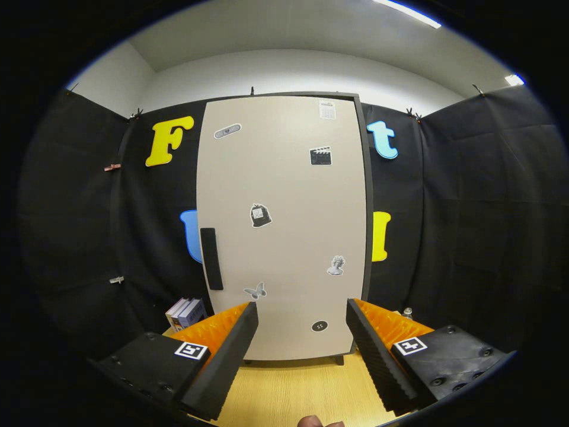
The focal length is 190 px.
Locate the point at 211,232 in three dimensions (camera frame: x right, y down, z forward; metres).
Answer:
(-0.147, 0.042, 0.372)

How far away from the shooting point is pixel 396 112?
2.992 feet

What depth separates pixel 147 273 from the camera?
802 mm

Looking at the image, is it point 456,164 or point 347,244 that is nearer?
point 347,244

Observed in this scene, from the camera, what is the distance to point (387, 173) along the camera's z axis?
91.7cm

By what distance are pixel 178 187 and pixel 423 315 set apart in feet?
5.20

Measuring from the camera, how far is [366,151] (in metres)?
0.35

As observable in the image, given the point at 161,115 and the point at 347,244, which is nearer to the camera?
the point at 347,244

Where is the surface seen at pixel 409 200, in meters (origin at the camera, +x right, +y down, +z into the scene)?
(0.691, -0.089, 0.922)

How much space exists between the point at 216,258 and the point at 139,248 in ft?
2.49

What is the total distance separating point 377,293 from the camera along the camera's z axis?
3.058 feet

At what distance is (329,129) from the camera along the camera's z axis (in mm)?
362

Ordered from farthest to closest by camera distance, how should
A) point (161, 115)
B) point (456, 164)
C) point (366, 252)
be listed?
point (161, 115), point (456, 164), point (366, 252)

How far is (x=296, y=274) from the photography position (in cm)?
37.7

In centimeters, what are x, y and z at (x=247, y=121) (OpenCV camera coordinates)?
(-8.6, -23.6, 38.5)

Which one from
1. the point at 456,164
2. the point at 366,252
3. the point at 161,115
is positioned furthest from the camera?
the point at 161,115

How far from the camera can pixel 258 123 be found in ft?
1.25

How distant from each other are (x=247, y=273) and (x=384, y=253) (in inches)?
32.62

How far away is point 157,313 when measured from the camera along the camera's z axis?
2.593 ft

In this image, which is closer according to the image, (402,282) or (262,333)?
(262,333)

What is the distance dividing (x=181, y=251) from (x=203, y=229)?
616 millimetres

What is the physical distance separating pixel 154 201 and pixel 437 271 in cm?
156.6

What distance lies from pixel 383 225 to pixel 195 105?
4.251 ft
